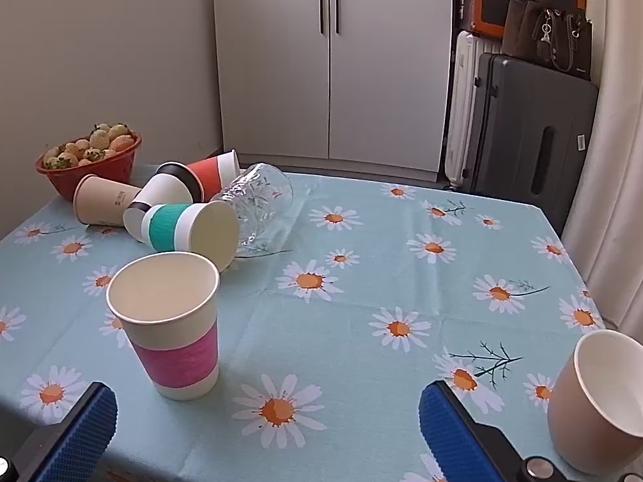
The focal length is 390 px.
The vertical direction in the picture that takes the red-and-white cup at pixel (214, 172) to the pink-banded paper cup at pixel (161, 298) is down.
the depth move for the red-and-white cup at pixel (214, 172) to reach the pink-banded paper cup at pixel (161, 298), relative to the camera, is closer
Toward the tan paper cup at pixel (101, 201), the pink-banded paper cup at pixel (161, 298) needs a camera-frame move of 137 millimeters left, 116 millimeters up and 194 millimeters forward.
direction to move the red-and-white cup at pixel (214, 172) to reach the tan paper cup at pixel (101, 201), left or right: left
